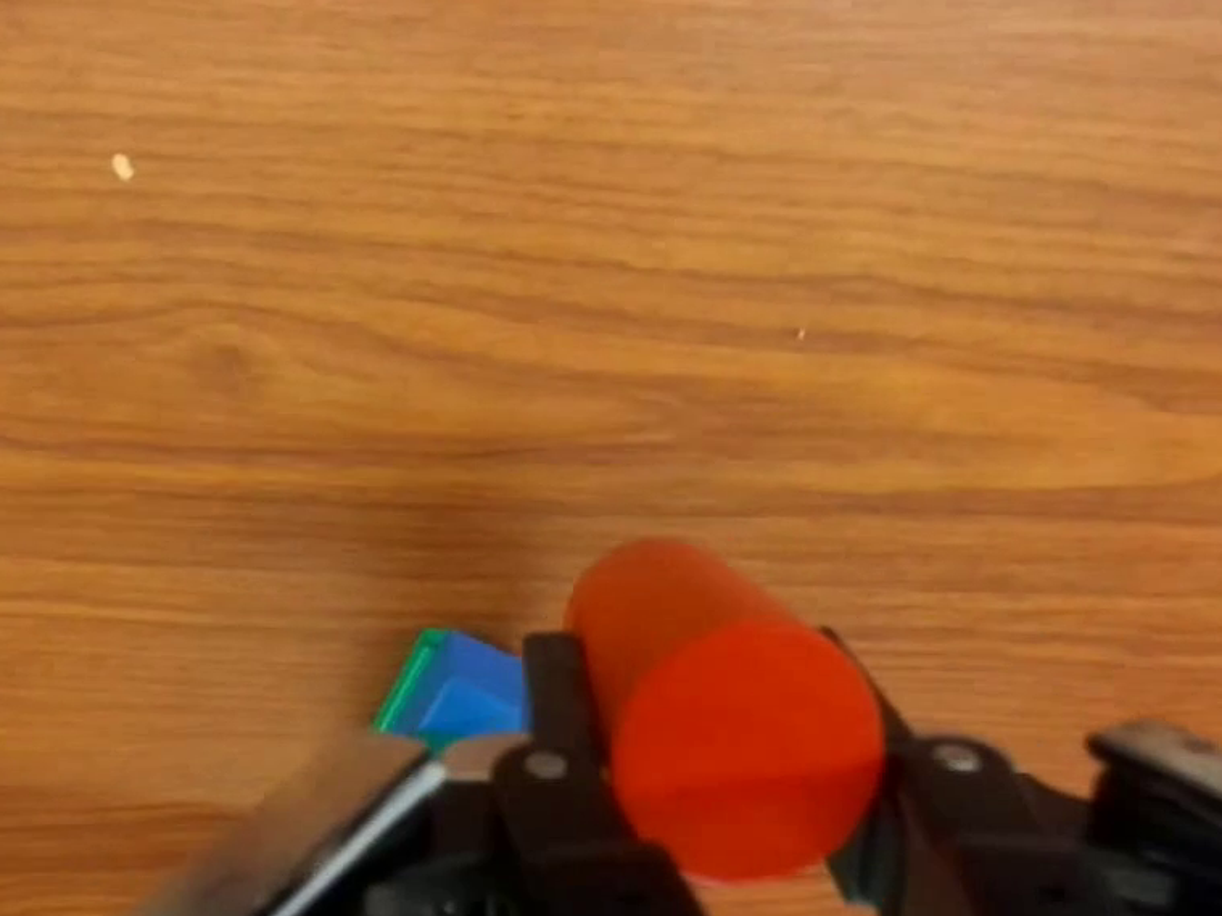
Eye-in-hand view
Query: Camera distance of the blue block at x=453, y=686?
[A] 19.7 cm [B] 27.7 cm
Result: B
